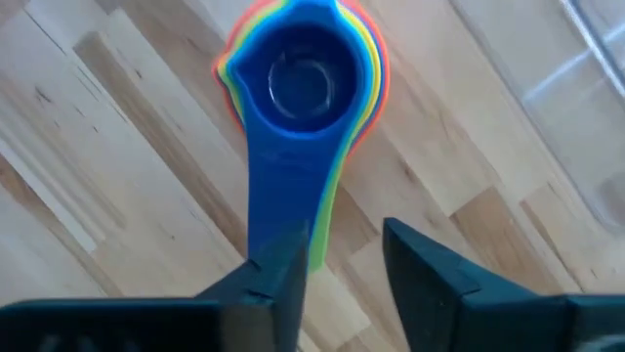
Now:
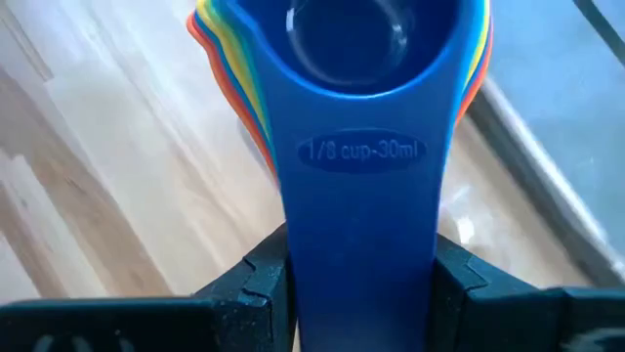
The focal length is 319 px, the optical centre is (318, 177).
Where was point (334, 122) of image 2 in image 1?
moved
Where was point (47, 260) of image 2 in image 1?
[179, 141]
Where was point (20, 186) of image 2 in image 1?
[128, 51]
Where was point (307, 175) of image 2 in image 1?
moved
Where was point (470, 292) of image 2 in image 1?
on the gripper
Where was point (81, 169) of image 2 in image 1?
[196, 22]
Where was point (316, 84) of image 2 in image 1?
moved
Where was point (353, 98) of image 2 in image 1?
moved
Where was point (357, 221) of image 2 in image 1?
moved
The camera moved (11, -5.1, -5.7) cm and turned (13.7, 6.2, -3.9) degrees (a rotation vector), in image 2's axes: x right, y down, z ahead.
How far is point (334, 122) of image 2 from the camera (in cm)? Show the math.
Match in image 1: it moved, so can't triangulate
Depth ~ 6.7 cm
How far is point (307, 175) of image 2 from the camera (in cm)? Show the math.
Match in image 1: it moved, so can't triangulate
Depth ~ 6.9 cm
